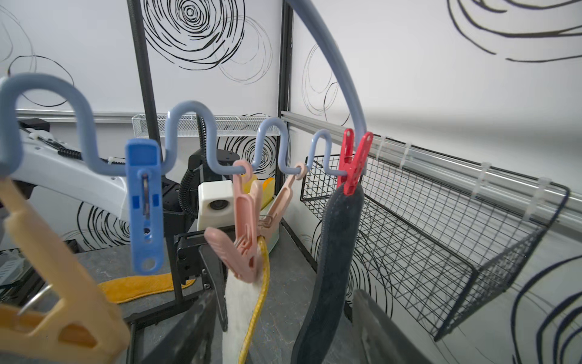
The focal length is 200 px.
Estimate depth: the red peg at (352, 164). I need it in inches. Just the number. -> 4.2
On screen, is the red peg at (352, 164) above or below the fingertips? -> above
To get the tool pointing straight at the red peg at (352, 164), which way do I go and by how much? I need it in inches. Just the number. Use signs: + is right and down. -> (+1.3, -1.9)
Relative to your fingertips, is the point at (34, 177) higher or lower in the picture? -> higher
